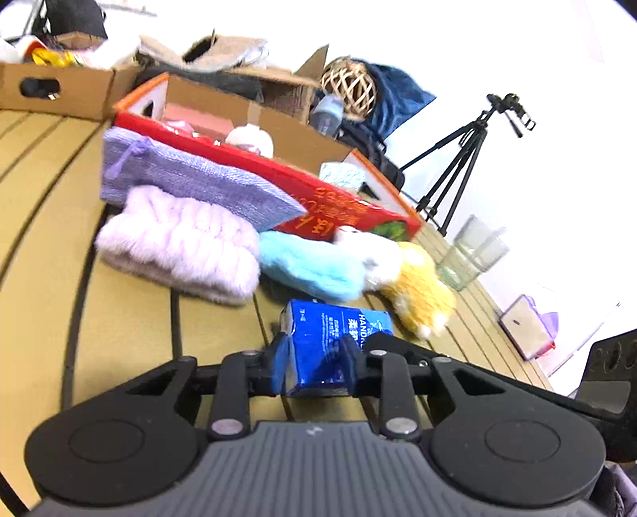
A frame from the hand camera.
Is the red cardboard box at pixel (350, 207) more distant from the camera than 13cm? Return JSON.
{"answer": true}
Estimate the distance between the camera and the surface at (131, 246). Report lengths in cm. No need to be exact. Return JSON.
{"answer_cm": 14}
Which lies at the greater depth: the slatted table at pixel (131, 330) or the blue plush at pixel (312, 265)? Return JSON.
{"answer": "blue plush"}
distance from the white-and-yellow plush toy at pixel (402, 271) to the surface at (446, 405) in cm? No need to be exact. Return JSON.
{"answer_cm": 21}
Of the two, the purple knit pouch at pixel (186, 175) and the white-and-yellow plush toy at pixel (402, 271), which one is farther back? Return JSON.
{"answer": "white-and-yellow plush toy"}
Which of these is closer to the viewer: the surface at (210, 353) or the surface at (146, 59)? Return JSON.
{"answer": "surface at (210, 353)"}
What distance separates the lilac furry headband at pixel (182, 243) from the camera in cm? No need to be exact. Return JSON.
{"answer_cm": 15}
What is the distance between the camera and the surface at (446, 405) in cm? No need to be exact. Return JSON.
{"answer_cm": 7}
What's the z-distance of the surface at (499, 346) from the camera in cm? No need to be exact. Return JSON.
{"answer_cm": 38}
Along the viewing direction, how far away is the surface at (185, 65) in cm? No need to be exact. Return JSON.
{"answer_cm": 37}
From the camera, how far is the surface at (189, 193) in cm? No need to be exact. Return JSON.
{"answer_cm": 17}
